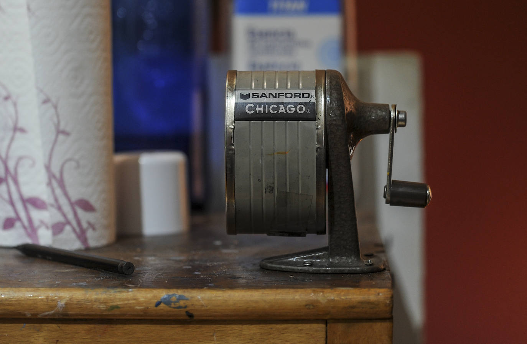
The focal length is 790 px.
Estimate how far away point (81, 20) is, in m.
0.512
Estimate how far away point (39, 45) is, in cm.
50.4
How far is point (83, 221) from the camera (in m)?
0.519
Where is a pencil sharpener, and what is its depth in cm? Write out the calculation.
Pixel: (301, 161)
Endpoints: (267, 71), (346, 272)
Size in the image = sqrt((346 - 267)**2 + (272 - 71)**2) = 216 px
Physical size ~ 11.9 cm
Distance = focal length * physical size / size in the image = 790 * 11.9 / 216 = 43.5 cm
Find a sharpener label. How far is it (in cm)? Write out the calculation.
Pixel: (275, 105)
Endpoints: (235, 105), (314, 104)
Size in the image = sqrt((314 - 235)**2 + (105 - 104)**2) = 79 px
Physical size ~ 4.3 cm
Distance = focal length * physical size / size in the image = 790 * 4.3 / 79 = 43.0 cm
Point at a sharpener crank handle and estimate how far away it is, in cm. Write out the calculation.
Pixel: (400, 187)
Endpoints: (392, 105), (409, 205)
Size in the image = sqrt((409 - 392)**2 + (205 - 105)**2) = 101 px
Physical size ~ 5.7 cm
Distance = focal length * physical size / size in the image = 790 * 5.7 / 101 = 44.6 cm
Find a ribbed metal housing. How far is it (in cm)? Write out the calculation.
Pixel: (274, 162)
Endpoints: (273, 72), (276, 235)
Size in the image = sqrt((276 - 273)**2 + (235 - 72)**2) = 163 px
Physical size ~ 8.9 cm
Distance = focal length * physical size / size in the image = 790 * 8.9 / 163 = 43.1 cm
